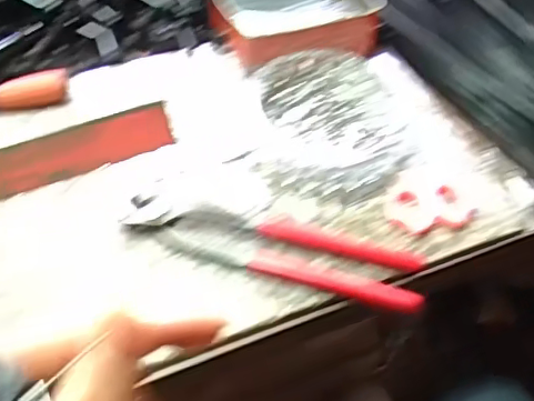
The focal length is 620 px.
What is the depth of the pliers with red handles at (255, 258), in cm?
40.9
